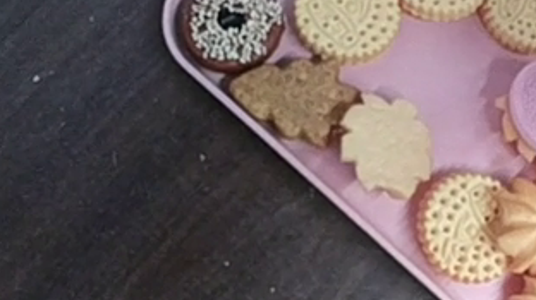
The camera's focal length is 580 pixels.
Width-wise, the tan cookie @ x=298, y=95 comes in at 4.1 cm.
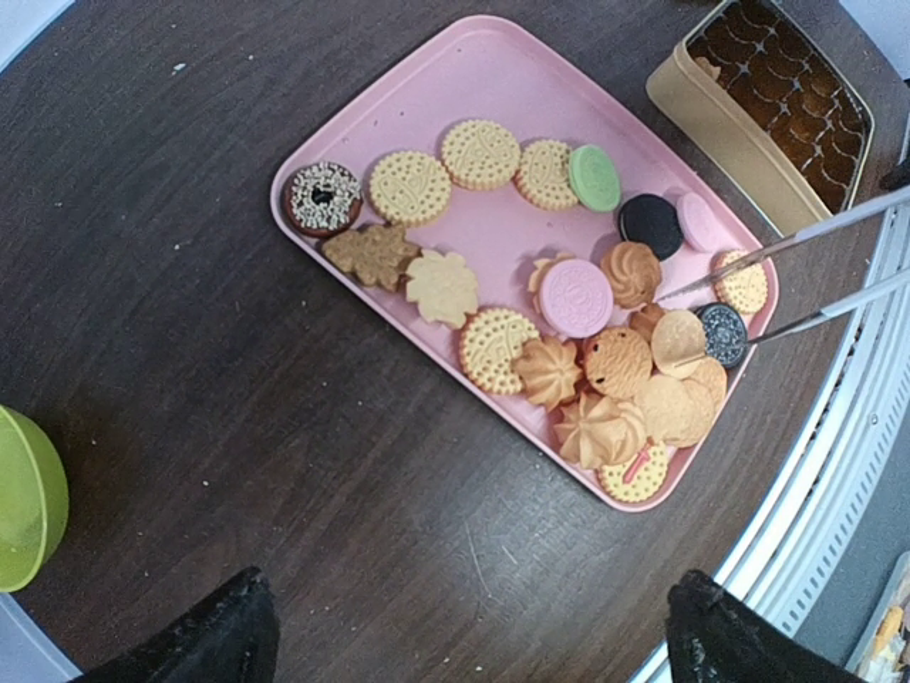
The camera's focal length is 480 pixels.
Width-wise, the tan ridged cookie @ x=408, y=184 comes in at 4.7 cm.
